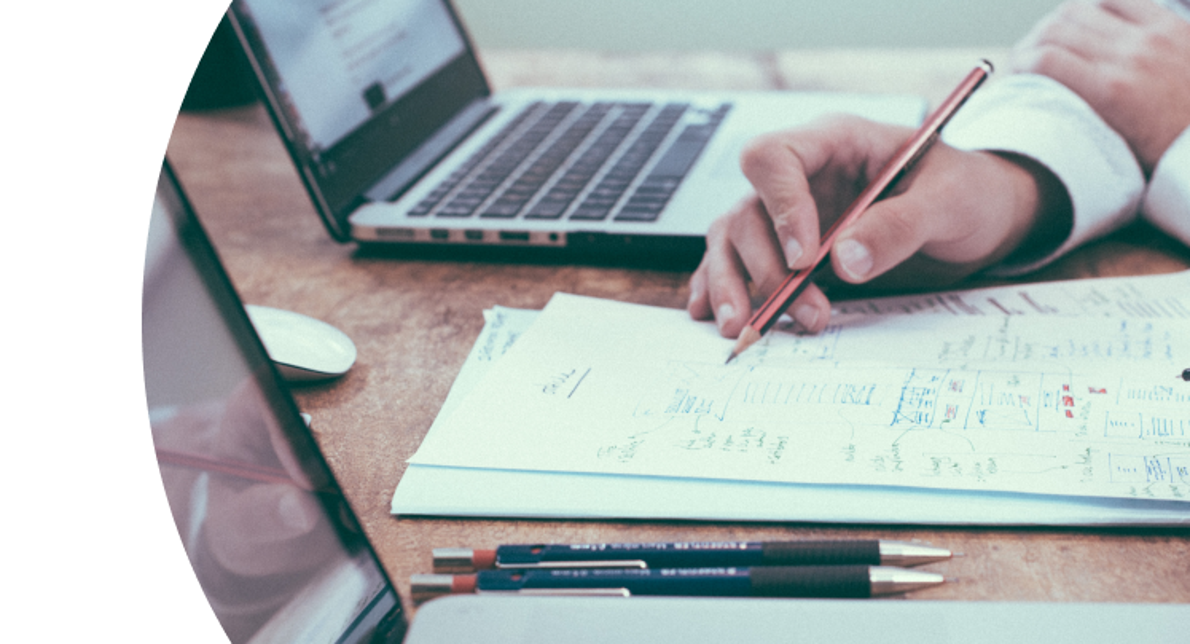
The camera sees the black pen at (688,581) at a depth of 0.280 m.
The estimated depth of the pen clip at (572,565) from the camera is 0.290 m.
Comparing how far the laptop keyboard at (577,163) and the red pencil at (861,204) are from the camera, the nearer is the red pencil.
